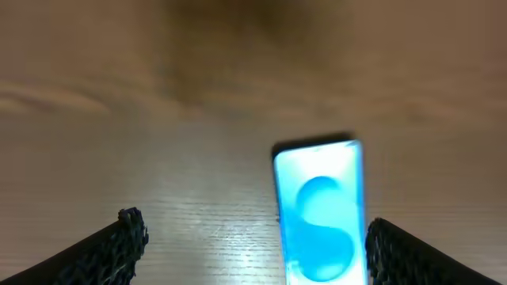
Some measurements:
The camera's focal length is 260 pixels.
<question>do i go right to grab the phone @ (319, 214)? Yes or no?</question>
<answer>Yes</answer>
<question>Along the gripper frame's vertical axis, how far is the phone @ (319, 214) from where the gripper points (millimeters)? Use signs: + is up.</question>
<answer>-84</answer>
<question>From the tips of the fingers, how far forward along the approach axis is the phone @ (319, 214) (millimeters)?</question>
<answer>105</answer>
